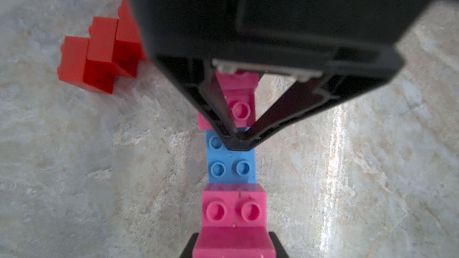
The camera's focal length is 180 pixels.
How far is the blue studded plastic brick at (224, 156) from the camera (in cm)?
11.1
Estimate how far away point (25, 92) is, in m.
0.17
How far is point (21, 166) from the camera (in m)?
0.17
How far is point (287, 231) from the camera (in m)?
0.15
